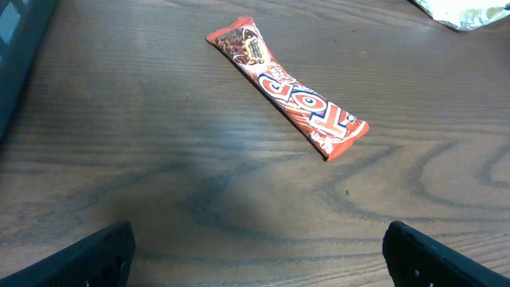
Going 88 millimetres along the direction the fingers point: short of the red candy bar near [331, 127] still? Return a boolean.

true

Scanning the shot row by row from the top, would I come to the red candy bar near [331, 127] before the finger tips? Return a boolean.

True.

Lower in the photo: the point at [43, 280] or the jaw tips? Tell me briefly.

In the photo, the point at [43, 280] appears lower than the jaw tips.

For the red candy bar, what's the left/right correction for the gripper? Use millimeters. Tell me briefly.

Probably 67 millimetres right.

